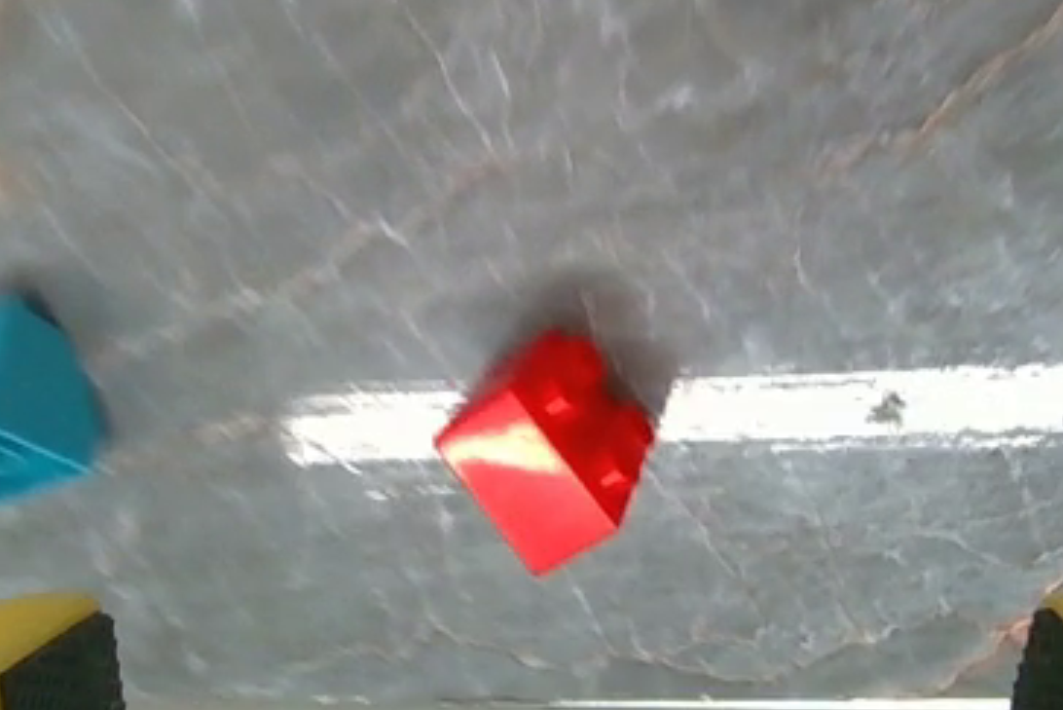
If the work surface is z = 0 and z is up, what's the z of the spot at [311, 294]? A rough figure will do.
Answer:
0 millimeters
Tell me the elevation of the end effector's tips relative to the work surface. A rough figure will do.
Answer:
126 millimeters
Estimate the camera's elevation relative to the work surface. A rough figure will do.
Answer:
205 millimeters
